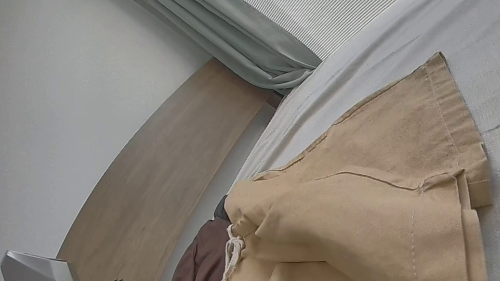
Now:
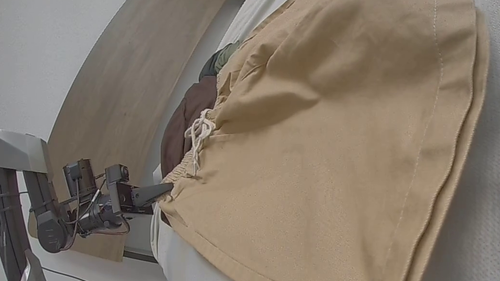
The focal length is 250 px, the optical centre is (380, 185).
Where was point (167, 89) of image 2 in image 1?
[188, 208]
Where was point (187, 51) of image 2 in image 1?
[210, 171]
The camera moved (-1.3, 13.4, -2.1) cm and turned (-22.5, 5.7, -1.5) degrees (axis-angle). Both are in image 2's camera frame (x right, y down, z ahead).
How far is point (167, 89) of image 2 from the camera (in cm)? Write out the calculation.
In image 1: (188, 208)
Lens distortion: too large to triangulate
Depth by eye ≈ 76.2 cm
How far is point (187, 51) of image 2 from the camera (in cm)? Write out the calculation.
In image 1: (210, 171)
Lens distortion: too large to triangulate
Depth by eye ≈ 80.7 cm
